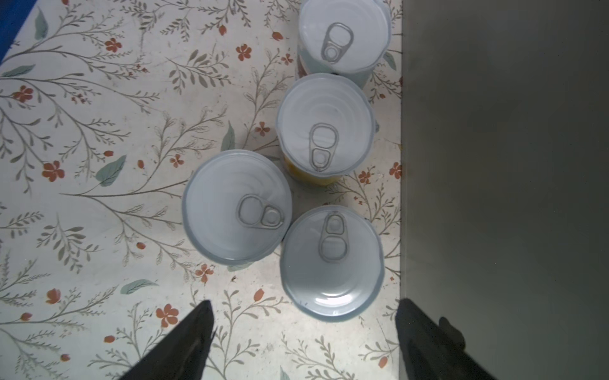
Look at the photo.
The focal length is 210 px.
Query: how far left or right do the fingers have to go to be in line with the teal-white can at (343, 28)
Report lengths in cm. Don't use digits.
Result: Three centimetres right.
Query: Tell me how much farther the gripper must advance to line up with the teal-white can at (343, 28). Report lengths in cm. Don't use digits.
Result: Fourteen centimetres.
